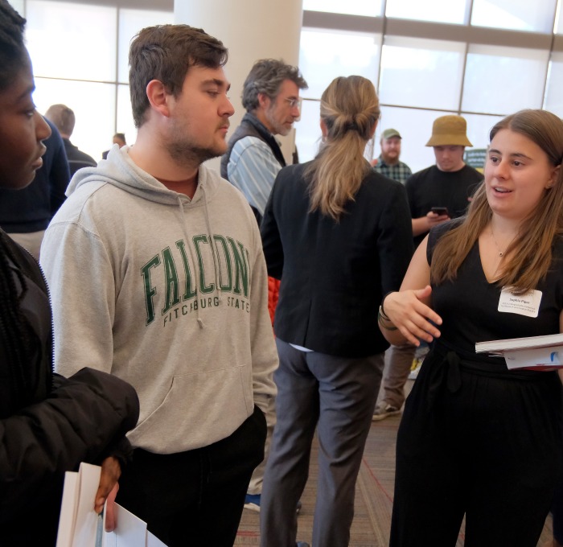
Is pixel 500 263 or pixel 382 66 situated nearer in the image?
pixel 500 263

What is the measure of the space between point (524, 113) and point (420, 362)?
10.4ft

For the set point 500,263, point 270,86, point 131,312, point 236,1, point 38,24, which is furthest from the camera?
point 38,24

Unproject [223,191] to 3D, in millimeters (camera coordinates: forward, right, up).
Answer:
(1414, -150, 215)

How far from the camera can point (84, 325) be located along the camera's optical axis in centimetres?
110

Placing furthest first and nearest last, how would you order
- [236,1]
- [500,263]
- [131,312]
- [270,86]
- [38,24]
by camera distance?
[38,24] → [236,1] → [270,86] → [500,263] → [131,312]

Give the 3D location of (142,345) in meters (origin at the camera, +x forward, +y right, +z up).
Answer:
(1.18, -0.30, -0.16)

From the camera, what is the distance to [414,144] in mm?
8758

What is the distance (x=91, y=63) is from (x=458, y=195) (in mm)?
6676

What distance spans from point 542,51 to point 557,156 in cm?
854

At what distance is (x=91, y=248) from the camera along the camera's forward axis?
109 centimetres

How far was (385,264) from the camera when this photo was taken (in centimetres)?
176

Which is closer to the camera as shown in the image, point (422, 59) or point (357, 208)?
point (357, 208)

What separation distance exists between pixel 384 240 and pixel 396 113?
24.4 feet

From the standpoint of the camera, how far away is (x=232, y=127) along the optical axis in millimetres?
3576

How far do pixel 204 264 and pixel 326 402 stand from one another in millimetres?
877

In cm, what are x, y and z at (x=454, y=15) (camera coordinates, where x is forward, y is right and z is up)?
(837, 268, 398)

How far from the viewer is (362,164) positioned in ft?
5.87

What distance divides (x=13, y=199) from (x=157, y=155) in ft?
5.36

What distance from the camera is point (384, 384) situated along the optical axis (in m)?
3.60

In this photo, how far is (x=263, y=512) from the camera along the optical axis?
6.52 ft

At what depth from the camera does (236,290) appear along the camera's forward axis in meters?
1.33

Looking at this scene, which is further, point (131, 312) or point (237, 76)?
point (237, 76)
